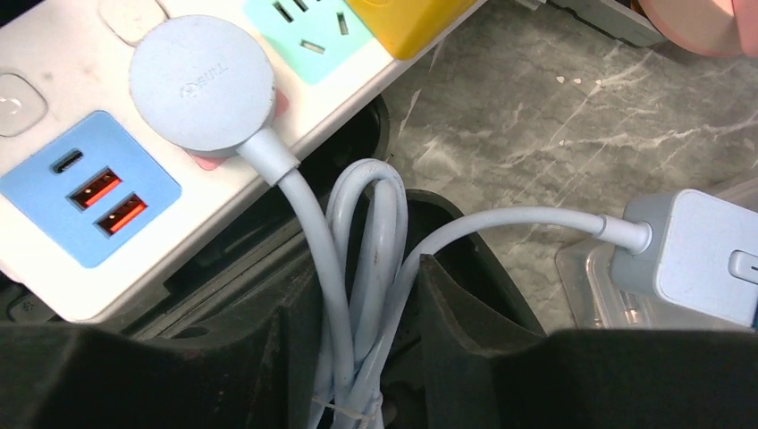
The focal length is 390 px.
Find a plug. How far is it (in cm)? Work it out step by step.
Pixel: (693, 270)
Endpoints: (677, 305), (710, 196)
Size in pixels = √((710 - 677)² + (305 - 196)²) = 114 px
True size ≈ 4.3 cm
Distance from the camera = focal length · true size / size in pixels = 390 · 4.3 / 114 = 14.7 cm
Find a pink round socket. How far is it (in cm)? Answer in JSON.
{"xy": [695, 22], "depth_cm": 18.4}
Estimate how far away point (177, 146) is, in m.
0.104
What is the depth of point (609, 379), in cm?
3.1
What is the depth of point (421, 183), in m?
0.200
